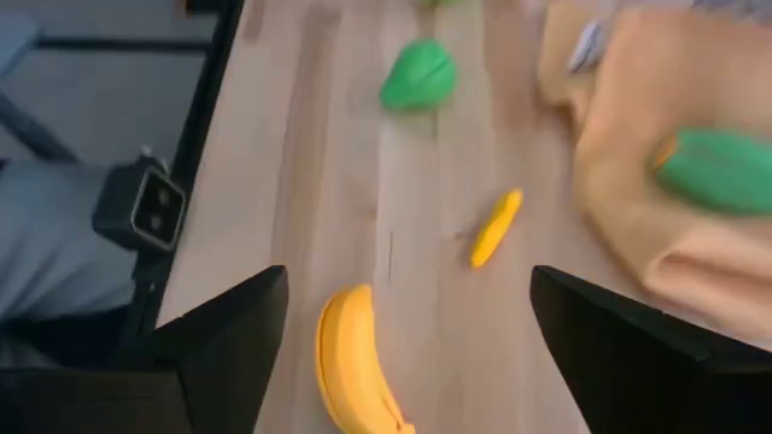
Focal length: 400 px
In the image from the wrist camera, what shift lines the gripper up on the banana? left 26 millimeters, then down 101 millimeters
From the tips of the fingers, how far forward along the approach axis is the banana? 73 millimeters
